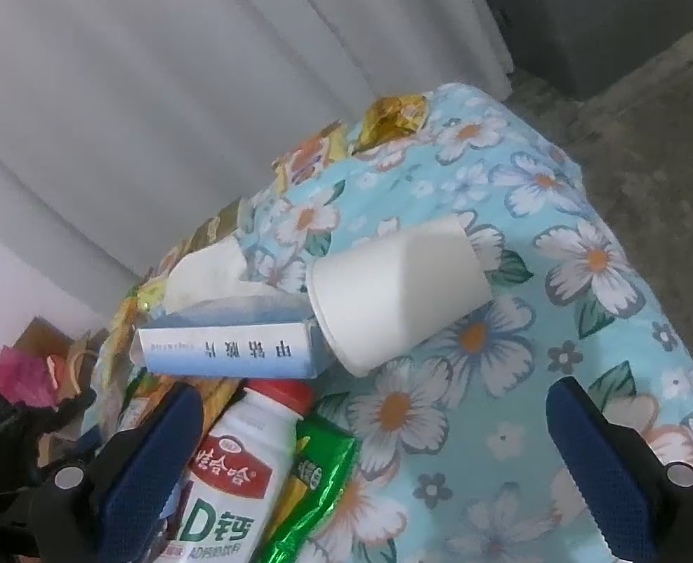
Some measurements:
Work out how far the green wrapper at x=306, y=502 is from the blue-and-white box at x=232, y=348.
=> About 9.6 centimetres apart.
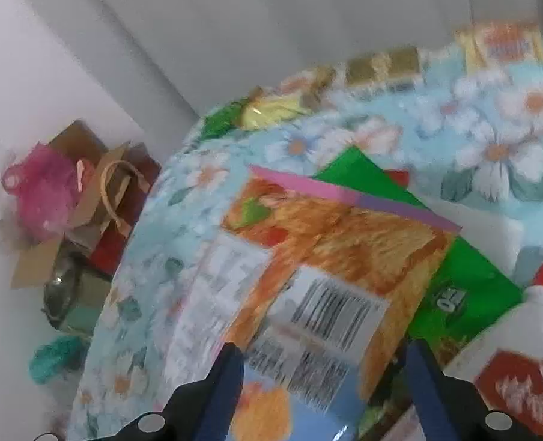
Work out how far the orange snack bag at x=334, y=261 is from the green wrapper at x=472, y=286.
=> About 6.9 centimetres apart.
